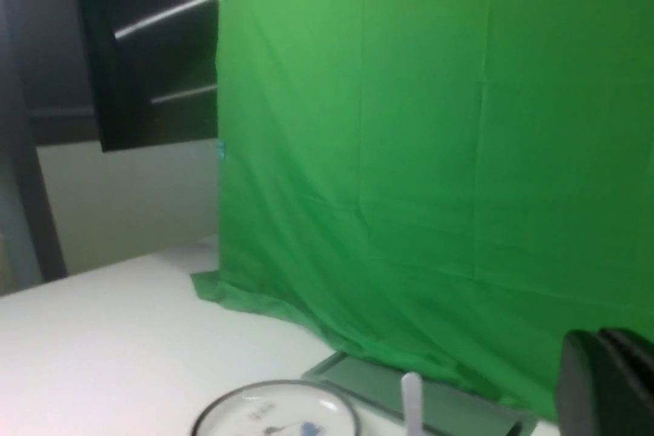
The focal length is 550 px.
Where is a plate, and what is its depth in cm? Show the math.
Location: (283, 407)
Endpoints: (206, 408), (352, 408)
Apparent size = 352 − 206 = 146 px
Physical size ≈ 17.2 cm
Depth = focal length × physical size ÷ apparent size = 550 × 17.2 ÷ 146 = 64.8 cm
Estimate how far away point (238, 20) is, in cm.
88.9
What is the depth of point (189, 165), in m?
1.75
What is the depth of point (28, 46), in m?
1.39
